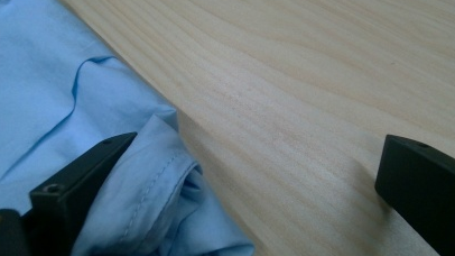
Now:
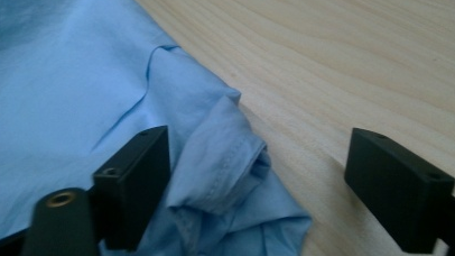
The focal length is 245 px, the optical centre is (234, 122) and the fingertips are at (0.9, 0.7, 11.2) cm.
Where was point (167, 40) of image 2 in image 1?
[100, 51]
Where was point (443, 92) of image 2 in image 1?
[400, 99]
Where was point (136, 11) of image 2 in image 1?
[64, 21]
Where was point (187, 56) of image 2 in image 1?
[121, 69]
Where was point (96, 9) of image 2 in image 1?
[17, 20]
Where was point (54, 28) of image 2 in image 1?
out of view
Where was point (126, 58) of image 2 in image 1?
[49, 74]
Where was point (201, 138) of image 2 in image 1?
[122, 168]
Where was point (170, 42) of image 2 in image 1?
[104, 51]
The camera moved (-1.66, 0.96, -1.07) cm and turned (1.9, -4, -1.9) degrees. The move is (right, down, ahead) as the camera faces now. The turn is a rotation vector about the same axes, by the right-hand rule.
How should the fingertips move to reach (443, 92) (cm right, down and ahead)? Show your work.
Match in image 1: (400, 99)
Lens distortion: small
Without the rotation = (400, 99) rotated by (-1.9, 4, 1.9) degrees = (426, 112)
Parallax in y = 112 - 92 = 20 px
Pixels from centre = 112 - 122 = -10 px
Depth = (focal length × move down - pixels from centre × move ahead) / parallax = (245 × 0.96 - (-10) × (-1.07)) / 20 = (235.2 - 10.7) / 20 = 224.5 / 20 = 11.2 cm
Right of the camera = (x - centre x) × depth / focal length = (443 - 234) × 11.2 / 245 = 9.6 cm
Down from the camera = (y - centre y) × depth / focal length = (92 - 122) × 11.2 / 245 = -1.4 cm
Offset = (right, down, depth) - fingertips = (9.6, -1.4, 11.2) - (0.9, 0.7, 11.2) = (8.7, -2.1, 0.0) cm
Would closing now pinch that exact spot? no
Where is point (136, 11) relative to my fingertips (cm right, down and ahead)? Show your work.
Match in image 1: (64, 21)
Lens distortion: small
Without the rotation = (64, 21) rotated by (-1.9, 4, 1.9) degrees = (93, 30)
Parallax in x = 93 - 136 = -43 px
Pixels from centre = 93 - 234 = -141 px
Depth = (focal length × move right - pixels from centre × move ahead) / parallax = (245 × (-1.66) - (-141) × (-1.07)) / (-43) = (-406.7 - 150.87) / (-43) = -557.57 / (-43) = 13.0 cm
Right of the camera = (x - centre x) × depth / focal length = (136 - 234) × 13.0 / 245 = -5.2 cm
Down from the camera = (y - centre y) × depth / focal length = (11 - 122) × 13.0 / 245 = -5.9 cm
Offset = (right, down, depth) - fingertips = (-5.2, -5.9, 13.0) - (0.9, 0.7, 11.2) = (-6.1, -6.6, 1.8) cm
Would closing now pinch that exact spot? no
